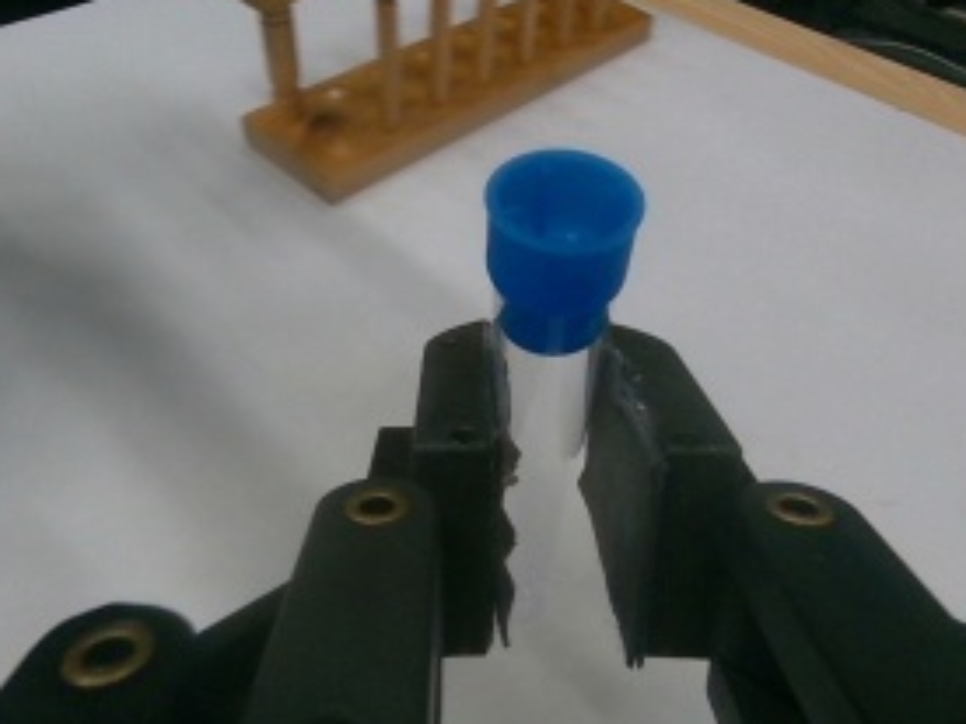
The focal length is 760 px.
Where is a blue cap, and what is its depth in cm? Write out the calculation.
Location: (561, 271)
Edge pixels: (488, 253), (631, 253)
Apparent size = 631 - 488 = 143 px
Real size ≈ 1.3 cm
Depth = focal length * real size / apparent size = 760 * 1.3 / 143 = 6.9 cm
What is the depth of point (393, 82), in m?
0.335
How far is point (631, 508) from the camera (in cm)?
8.2
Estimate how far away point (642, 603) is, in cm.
8.1
